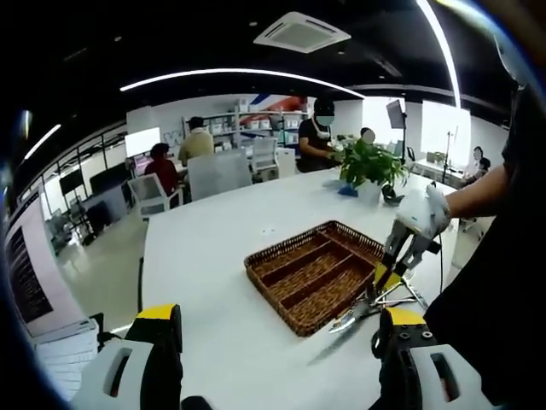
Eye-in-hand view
<question>Say how much deeper the white counter at (213, 256) sits than point (367, 272). [m]</question>
<answer>0.08 m</answer>
<question>Would you say point (280, 168) or point (277, 90) is farther from the camera?</question>
<answer>point (277, 90)</answer>
<question>Point (353, 116) and point (291, 243): which one is nearer to the camera?</question>
<answer>point (291, 243)</answer>
<question>Please tell me whether point (358, 95) or point (222, 252) is farther from the camera.</question>
<answer>point (358, 95)</answer>
